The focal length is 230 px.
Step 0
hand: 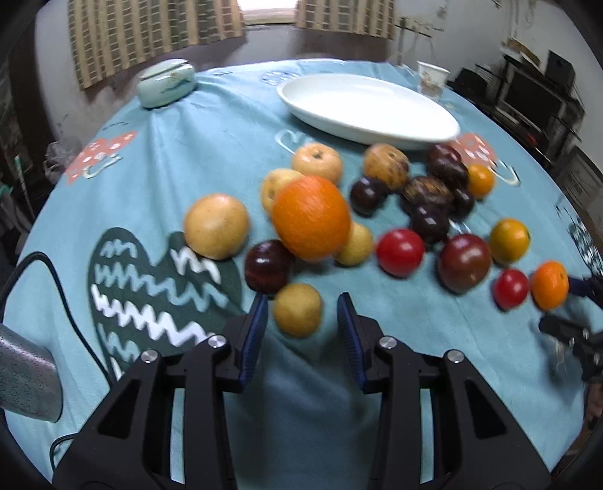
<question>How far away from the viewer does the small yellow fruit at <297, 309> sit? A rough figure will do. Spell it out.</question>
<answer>eleven centimetres</answer>
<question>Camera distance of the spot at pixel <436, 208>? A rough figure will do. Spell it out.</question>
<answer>fifteen centimetres</answer>
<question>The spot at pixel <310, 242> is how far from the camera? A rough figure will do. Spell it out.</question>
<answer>eleven centimetres</answer>
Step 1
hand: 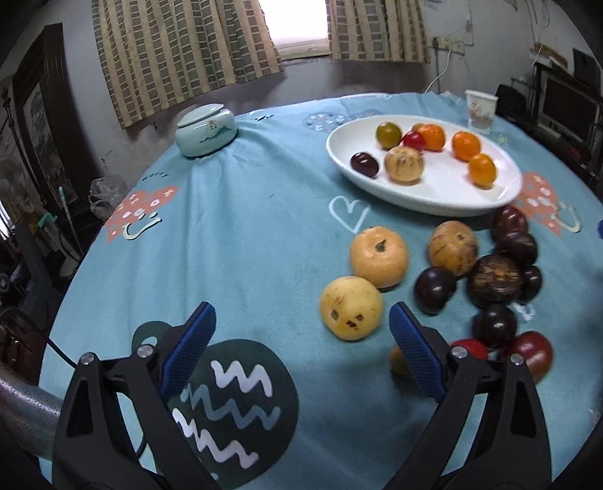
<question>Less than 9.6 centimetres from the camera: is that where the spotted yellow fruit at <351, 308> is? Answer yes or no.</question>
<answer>no</answer>
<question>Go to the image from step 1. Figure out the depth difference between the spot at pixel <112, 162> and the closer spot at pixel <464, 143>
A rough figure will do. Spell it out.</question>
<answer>seventy-seven centimetres</answer>
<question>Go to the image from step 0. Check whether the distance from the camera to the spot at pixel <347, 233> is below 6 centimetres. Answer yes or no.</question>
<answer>no</answer>
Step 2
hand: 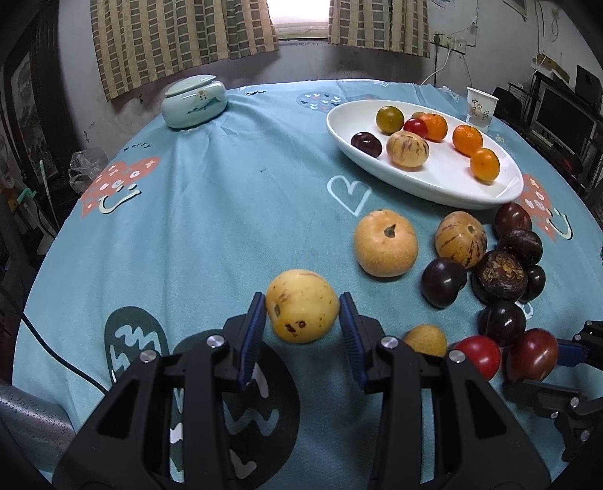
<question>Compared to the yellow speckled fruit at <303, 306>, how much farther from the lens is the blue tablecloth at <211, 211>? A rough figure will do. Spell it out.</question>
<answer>nine centimetres</answer>
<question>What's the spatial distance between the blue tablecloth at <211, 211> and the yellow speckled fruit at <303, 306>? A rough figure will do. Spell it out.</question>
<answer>thirteen centimetres</answer>
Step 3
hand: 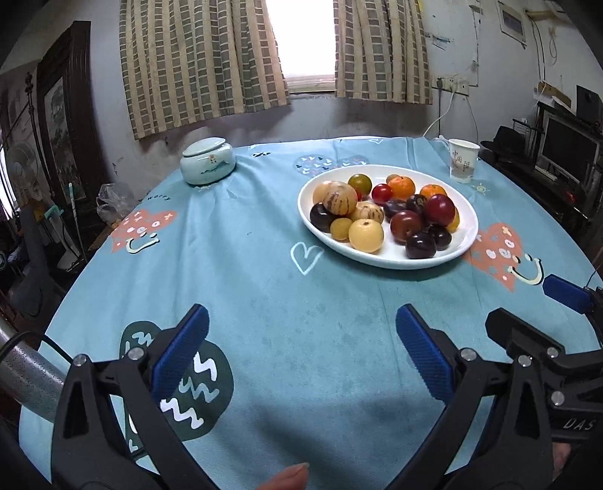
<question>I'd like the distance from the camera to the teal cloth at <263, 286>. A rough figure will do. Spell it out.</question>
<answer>twenty-four centimetres</answer>
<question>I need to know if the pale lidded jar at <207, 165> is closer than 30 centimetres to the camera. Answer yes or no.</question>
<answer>no</answer>
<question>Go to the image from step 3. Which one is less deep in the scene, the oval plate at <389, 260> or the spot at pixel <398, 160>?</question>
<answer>the oval plate at <389, 260></answer>
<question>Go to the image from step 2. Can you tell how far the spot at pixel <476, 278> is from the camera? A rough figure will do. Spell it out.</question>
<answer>thirteen centimetres</answer>
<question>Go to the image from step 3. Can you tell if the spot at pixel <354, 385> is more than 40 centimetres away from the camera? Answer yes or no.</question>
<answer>no</answer>
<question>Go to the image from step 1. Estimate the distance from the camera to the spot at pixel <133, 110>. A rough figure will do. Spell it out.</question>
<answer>eighty centimetres</answer>
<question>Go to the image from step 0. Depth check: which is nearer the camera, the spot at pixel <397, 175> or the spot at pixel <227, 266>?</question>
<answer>the spot at pixel <227, 266></answer>
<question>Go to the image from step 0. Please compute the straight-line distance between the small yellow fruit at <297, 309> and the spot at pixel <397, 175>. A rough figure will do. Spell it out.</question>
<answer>thirteen centimetres</answer>
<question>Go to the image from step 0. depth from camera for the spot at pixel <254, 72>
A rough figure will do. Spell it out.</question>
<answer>forty-three centimetres</answer>
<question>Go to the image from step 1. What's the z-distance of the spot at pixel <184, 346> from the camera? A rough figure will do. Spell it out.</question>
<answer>seven centimetres</answer>
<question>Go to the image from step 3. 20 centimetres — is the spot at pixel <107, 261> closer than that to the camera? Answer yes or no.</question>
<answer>no</answer>
